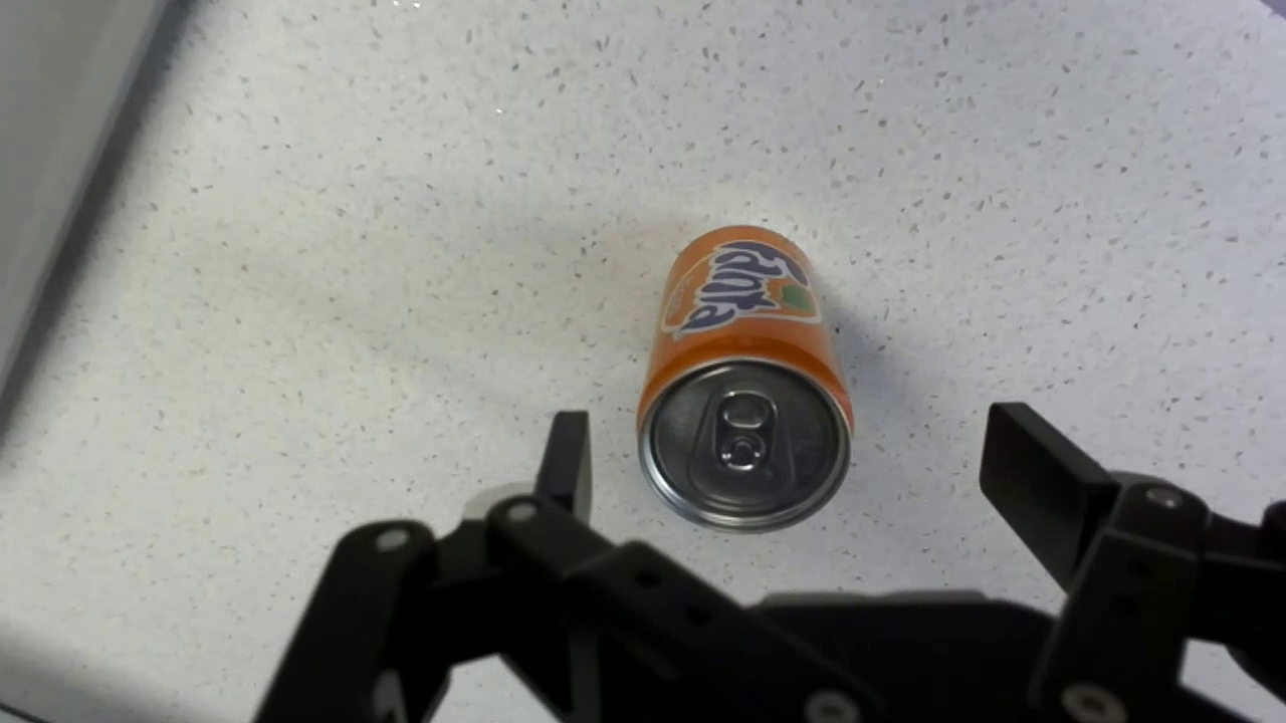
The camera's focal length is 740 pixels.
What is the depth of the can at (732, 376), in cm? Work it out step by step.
Physical size ≈ 5.2 cm
Edges: (650, 360), (850, 400)
Size in pixels = √((850 − 650)² + (400 − 360)²) = 204 px
Depth = focal length × physical size ÷ size in pixels = 740 × 5.2 ÷ 204 = 18.9 cm
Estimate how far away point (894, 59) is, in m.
0.235
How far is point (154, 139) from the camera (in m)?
0.274
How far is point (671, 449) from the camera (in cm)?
19.0
